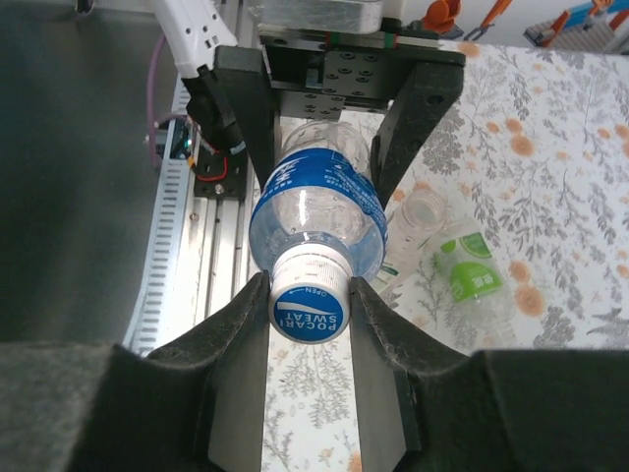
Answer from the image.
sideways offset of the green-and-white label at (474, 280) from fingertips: 19 centimeters to the right.
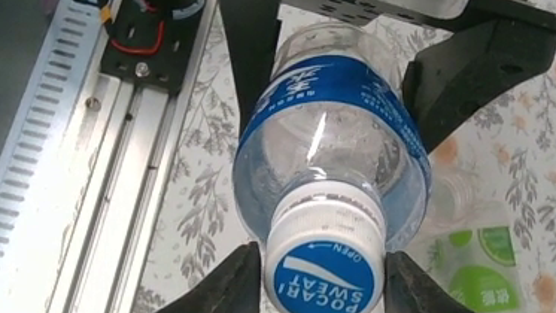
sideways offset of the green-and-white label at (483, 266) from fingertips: 13 centimeters to the right.
